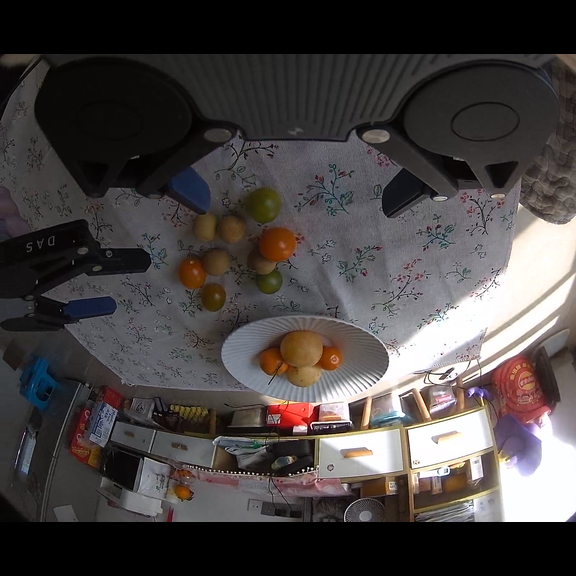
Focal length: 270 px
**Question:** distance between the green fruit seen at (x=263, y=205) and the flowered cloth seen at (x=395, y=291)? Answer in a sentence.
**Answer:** A string stretched from the green fruit seen at (x=263, y=205) to the flowered cloth seen at (x=395, y=291) would measure 15.9 cm.

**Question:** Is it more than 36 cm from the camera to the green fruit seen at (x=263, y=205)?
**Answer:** No.

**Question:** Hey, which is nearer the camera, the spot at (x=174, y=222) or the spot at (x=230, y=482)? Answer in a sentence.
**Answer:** Between the spot at (x=174, y=222) and the spot at (x=230, y=482), the one more in the foreground is the spot at (x=174, y=222).

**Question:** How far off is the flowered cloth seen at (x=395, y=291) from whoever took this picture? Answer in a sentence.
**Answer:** The flowered cloth seen at (x=395, y=291) is at a depth of 26.4 cm.

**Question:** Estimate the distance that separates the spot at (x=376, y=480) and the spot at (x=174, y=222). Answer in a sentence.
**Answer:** The spot at (x=376, y=480) and the spot at (x=174, y=222) are 110.6 cm apart.

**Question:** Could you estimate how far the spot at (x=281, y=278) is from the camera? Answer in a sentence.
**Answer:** The camera depth at the spot at (x=281, y=278) is 25.6 cm.

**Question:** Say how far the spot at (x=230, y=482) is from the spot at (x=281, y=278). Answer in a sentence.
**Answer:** The spot at (x=281, y=278) lies at a distance from the spot at (x=230, y=482) of about 124.9 cm.

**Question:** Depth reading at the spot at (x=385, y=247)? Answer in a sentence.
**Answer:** From the viewpoint of this photo, the spot at (x=385, y=247) is 23.2 cm away.

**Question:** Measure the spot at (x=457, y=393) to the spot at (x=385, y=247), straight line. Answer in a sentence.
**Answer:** Going straight from the spot at (x=457, y=393) to the spot at (x=385, y=247) covers 109.8 cm.

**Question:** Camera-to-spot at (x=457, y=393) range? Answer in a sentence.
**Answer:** The camera is separated from the spot at (x=457, y=393) by 94.6 cm.

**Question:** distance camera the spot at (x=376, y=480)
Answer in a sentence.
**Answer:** The distance from the camera to the spot at (x=376, y=480) is 79.3 cm.

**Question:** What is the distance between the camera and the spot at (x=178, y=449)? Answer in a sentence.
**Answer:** The spot at (x=178, y=449) sits 110.4 cm from the camera.

